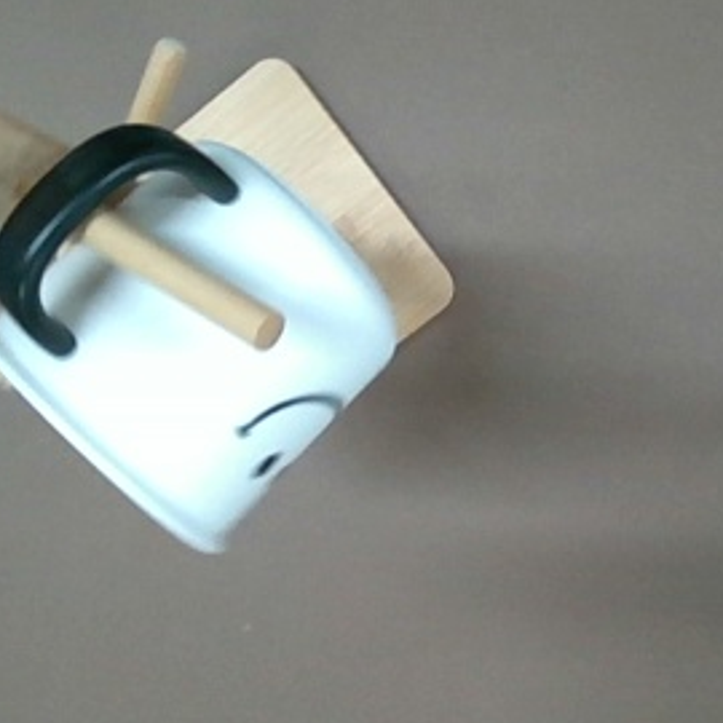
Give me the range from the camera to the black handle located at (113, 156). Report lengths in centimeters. approx. 23.7 cm
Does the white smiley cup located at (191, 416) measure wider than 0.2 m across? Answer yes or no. no
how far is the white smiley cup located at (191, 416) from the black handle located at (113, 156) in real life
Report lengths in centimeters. approx. 6.9 cm
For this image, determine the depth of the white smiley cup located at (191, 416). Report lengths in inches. approx. 10.7 in
